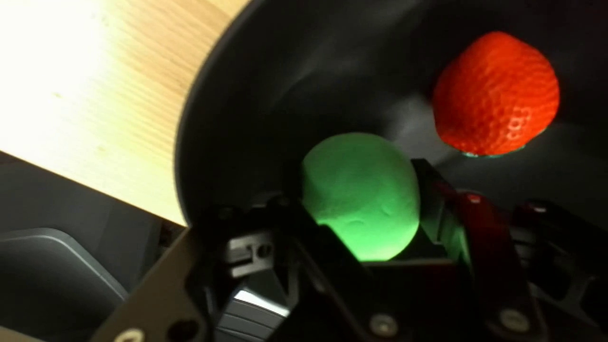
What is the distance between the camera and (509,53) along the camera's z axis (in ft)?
0.447

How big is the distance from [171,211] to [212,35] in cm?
12.2

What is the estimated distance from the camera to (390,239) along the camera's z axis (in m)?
0.135

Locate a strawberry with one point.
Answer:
(497,94)

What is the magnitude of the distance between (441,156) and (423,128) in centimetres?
2.1

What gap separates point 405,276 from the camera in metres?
0.090

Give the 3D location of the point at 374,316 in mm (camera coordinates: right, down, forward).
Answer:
(14, 29, 70)

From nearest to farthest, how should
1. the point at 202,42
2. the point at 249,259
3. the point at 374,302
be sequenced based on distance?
1. the point at 374,302
2. the point at 249,259
3. the point at 202,42

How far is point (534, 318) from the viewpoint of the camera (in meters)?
0.070

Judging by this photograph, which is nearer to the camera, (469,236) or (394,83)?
(469,236)

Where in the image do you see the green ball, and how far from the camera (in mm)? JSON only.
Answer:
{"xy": [364, 202], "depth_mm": 133}

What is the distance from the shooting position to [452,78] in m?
0.149

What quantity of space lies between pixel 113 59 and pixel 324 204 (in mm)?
113

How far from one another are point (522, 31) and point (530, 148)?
6.5 cm

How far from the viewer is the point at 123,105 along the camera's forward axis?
0.169 metres

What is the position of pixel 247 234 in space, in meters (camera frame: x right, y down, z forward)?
(-0.018, 0.019, 0.108)

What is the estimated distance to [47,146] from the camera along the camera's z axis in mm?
185

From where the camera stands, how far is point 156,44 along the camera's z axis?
0.498ft

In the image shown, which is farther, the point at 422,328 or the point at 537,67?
the point at 537,67
